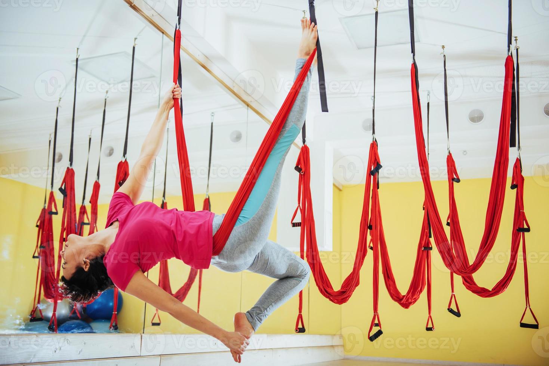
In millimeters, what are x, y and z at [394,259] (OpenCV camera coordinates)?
(1664, 1058, 6480)

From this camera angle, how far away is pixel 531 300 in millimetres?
5719

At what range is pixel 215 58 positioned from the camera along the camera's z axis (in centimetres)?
355

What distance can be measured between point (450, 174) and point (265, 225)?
185 cm

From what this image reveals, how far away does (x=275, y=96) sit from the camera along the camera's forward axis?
4.45m

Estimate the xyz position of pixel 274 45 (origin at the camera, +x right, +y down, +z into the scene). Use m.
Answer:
(0.00, -1.18, 3.99)

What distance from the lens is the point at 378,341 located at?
6.31 metres

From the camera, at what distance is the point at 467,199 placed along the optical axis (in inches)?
247

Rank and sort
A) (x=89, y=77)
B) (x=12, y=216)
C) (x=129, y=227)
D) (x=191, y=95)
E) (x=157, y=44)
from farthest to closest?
(x=191, y=95), (x=157, y=44), (x=89, y=77), (x=12, y=216), (x=129, y=227)

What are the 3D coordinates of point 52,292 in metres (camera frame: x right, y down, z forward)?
(-1.06, 0.52, 2.21)

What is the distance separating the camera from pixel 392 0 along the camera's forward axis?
11.2ft

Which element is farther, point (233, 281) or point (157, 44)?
point (233, 281)

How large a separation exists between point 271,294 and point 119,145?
1435mm

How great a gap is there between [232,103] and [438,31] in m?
1.81

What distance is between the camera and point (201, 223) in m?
1.61

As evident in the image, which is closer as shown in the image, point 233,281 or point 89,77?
point 89,77

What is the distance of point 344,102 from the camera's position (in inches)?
199

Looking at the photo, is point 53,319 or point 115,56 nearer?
point 53,319

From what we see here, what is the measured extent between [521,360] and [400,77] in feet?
12.4

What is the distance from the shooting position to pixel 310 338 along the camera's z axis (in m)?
5.11

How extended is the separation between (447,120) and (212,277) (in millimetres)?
2169

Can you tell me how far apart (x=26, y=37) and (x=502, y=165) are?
252 cm

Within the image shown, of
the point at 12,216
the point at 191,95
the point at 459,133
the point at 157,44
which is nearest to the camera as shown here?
the point at 12,216
